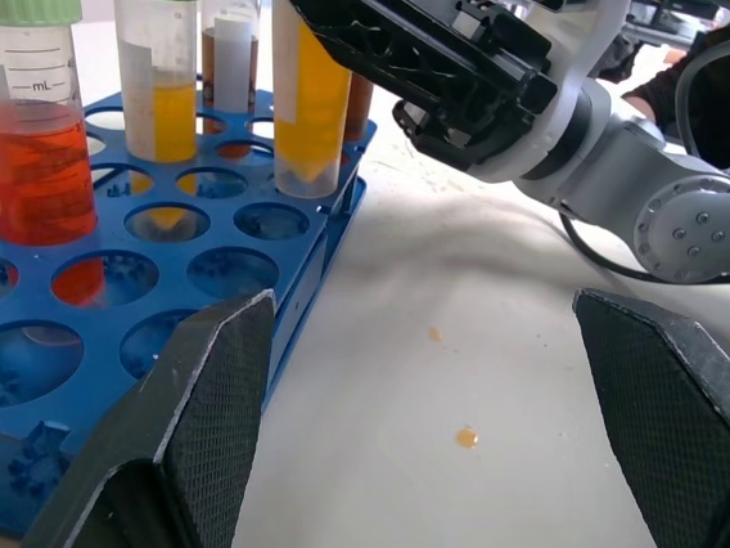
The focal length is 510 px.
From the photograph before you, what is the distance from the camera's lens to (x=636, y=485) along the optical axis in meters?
0.079

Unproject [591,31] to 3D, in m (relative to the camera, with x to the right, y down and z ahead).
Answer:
(0.084, -0.090, 0.183)

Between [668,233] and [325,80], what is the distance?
0.584 ft

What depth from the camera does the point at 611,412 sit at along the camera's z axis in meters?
0.088

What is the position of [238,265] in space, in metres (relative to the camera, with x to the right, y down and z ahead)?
(-0.044, -0.003, 0.181)

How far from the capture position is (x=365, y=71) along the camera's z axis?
17.1cm

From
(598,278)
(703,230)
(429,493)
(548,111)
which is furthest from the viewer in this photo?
(598,278)

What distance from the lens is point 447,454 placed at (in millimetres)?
177

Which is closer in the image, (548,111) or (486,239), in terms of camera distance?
(548,111)

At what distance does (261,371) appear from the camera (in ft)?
0.319

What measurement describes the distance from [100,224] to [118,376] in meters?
0.072

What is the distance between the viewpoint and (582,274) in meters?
0.292

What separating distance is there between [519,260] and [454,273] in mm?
49

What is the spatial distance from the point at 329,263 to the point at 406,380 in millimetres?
77

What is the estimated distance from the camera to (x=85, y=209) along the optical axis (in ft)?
0.550

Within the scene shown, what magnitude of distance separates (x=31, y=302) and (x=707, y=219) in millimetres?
270

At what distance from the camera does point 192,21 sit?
0.195 meters

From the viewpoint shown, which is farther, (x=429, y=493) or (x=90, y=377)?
(x=429, y=493)

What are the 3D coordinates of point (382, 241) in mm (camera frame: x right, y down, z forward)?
(10, -18, 284)

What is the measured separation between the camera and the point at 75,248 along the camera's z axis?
0.541ft

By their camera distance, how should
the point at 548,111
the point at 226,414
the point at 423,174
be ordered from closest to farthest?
the point at 226,414
the point at 548,111
the point at 423,174

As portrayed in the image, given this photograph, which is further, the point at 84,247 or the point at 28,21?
the point at 84,247

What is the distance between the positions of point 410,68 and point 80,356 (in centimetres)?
13.4
